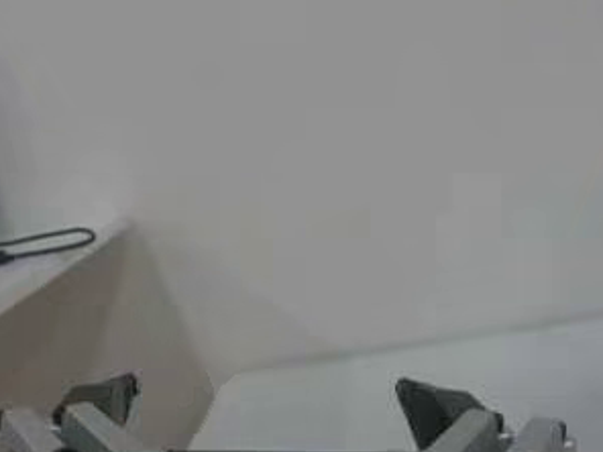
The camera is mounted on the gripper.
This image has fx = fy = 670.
* **distance from camera to the point at [100, 64] (mm):** 711
* **direct distance the point at [526, 363]–the point at [404, 7] (mm):** 357
* **viewer distance to the point at [373, 210] (mm):** 707
* **the point at [373, 210]–the point at [180, 442] distance (mm):** 364
* **depth of the point at [180, 442] (mm):** 796
* **the point at [198, 186]–the point at [532, 113] distance (mm):** 347
* **the point at [404, 7] distance to camera (mm):** 662
